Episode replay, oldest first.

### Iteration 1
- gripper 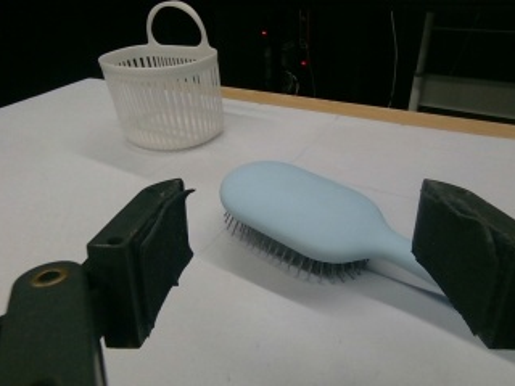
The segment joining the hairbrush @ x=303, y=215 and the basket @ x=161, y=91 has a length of 212 mm.

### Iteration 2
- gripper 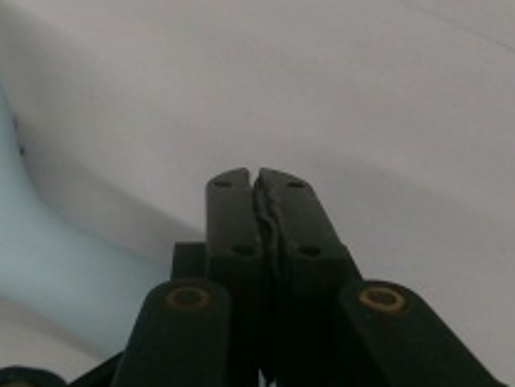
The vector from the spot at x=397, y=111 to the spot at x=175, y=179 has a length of 60 mm.
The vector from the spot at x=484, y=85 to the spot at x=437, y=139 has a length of 19 mm.
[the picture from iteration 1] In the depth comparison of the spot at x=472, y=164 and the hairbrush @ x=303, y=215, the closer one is the hairbrush @ x=303, y=215.

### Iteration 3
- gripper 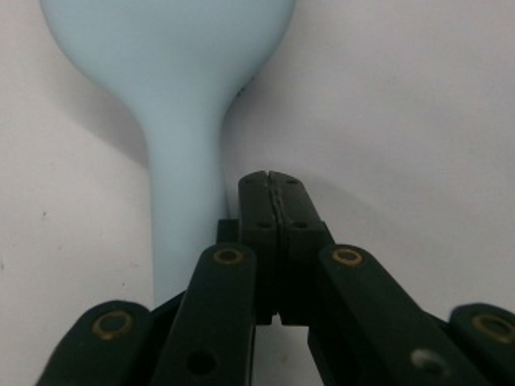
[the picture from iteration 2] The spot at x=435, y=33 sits 144 mm from the camera.
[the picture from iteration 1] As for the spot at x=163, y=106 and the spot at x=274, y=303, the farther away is the spot at x=163, y=106.

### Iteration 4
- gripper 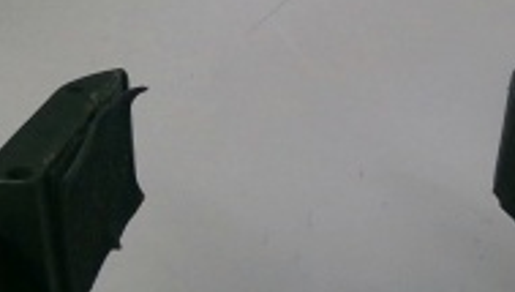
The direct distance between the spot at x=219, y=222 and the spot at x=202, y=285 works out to 20 mm.
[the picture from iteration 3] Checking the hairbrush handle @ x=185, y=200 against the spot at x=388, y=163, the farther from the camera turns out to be the spot at x=388, y=163.

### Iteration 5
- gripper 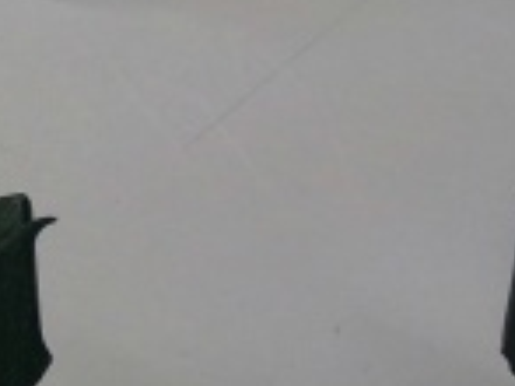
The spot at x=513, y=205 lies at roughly 203 mm from the camera.

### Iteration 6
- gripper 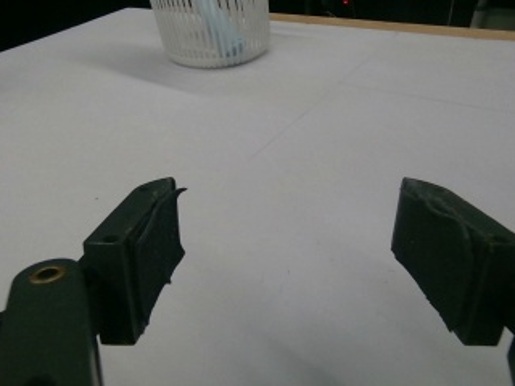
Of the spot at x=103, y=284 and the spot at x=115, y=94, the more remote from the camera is the spot at x=115, y=94.
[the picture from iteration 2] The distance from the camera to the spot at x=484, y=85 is 145 mm.
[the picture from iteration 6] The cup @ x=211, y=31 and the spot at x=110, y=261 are 314 mm apart.
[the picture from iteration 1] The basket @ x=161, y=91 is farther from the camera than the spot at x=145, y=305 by 273 mm.
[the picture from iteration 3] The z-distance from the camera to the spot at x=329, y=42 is 128 mm.
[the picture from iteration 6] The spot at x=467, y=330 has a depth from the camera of 75 mm.
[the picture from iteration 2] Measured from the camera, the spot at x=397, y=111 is 143 mm away.
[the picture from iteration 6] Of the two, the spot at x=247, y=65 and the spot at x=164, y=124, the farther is the spot at x=247, y=65.
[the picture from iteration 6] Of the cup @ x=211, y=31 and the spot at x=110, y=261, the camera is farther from the cup @ x=211, y=31.
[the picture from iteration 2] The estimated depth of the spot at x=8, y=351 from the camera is 132 mm.
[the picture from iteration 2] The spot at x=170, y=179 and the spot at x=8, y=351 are 61 mm apart.
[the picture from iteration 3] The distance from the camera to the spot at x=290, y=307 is 81 mm.
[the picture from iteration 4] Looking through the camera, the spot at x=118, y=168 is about 92 mm away.
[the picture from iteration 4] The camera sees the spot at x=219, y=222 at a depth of 172 mm.
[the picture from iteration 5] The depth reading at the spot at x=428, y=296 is 181 mm.
